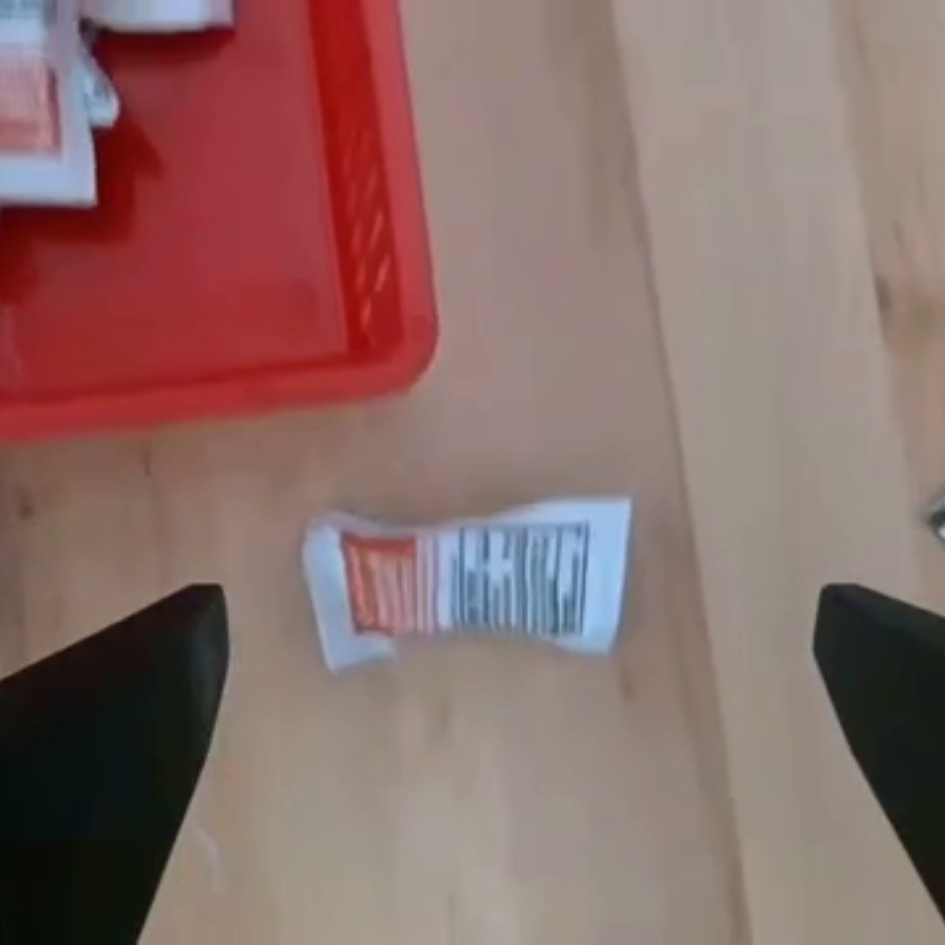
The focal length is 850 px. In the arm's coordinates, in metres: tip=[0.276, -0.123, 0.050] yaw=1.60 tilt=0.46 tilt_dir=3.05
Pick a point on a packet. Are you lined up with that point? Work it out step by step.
Packet: pixel (468, 578)
Going straight down, the gripper lands at: (494, 611)
Error right in the image ≈ -0.005 m
Error up in the image ≈ 0.006 m
Image right, in the arm's axes = (cos(yaw), sin(yaw)) = (cos(1.60), sin(1.60)) = (-0.029, 1.000)
Image up, in the arm's axes = (-sin(yaw), cos(yaw)) = (-1.000, -0.029)
Move = error right × image right + error up × image up = -0.005 × (-0.029, 1.000) + 0.006 × (-1.000, -0.029) = (-0.006, -0.005) m
Goal = tip + move = (0.276, -0.123) + (-0.006, -0.005) = (0.270, -0.128) m
Distance to move = √((-0.006)² + (-0.005)²) = 0.008 m
Lined up (within 0.02 m)? 0.008 < 0.02, so yes
